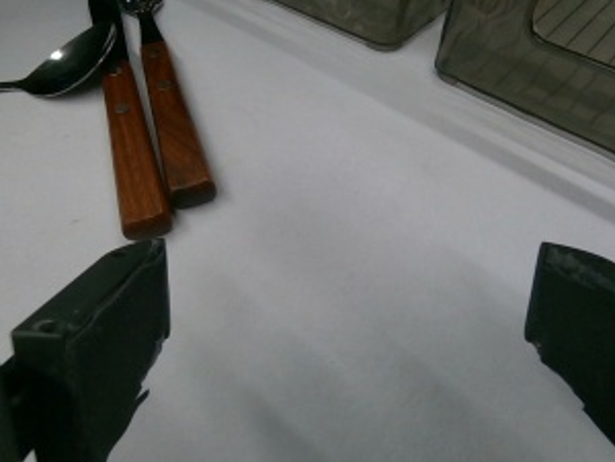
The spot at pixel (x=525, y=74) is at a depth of 17.2 cm.
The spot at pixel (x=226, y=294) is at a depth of 13.7 cm.
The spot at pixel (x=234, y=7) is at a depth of 24.1 cm.
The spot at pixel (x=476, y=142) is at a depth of 17.5 cm.
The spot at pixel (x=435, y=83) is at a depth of 19.8 cm.
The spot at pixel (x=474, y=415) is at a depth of 11.5 cm.
